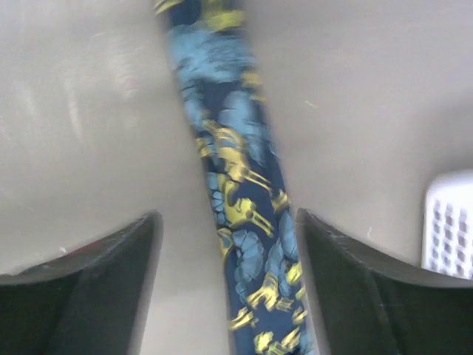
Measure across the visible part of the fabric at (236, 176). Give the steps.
Physical span ≈ 4.9 cm
Endpoints: (207, 184), (278, 167)
Span in the image = √((278 − 207)² + (184 − 167)²) = 73 px
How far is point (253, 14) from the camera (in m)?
0.19
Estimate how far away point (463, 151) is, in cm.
24.8
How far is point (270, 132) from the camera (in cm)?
20.7
